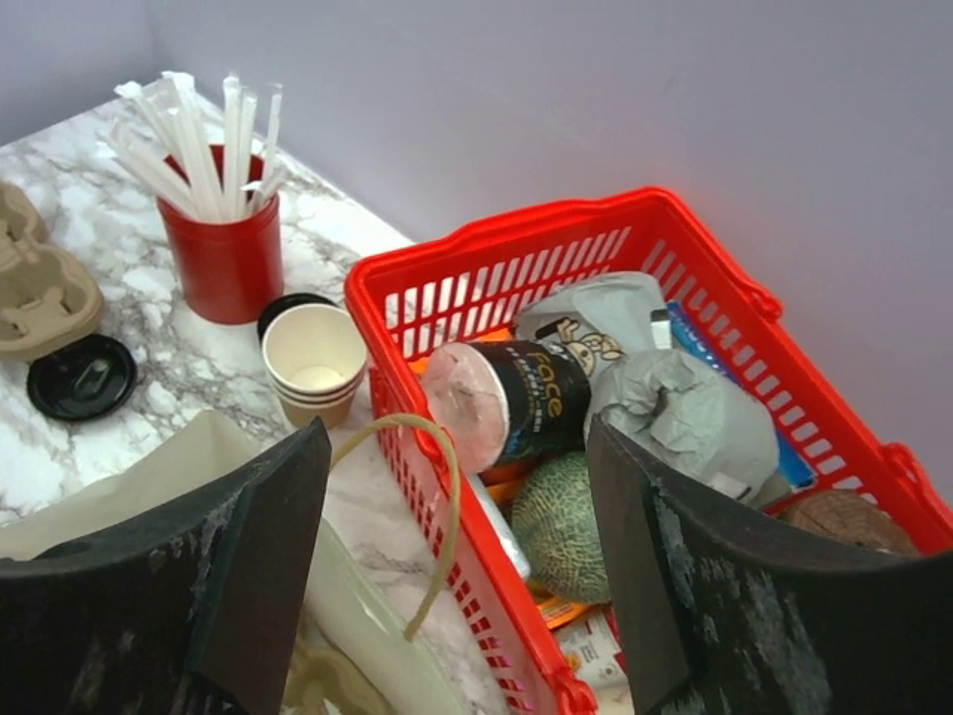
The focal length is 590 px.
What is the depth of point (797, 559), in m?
0.07
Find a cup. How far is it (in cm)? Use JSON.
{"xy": [227, 261], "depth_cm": 54.6}
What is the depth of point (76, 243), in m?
0.64
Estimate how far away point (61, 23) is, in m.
0.69
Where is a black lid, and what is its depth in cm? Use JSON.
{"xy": [81, 380], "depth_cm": 55.1}
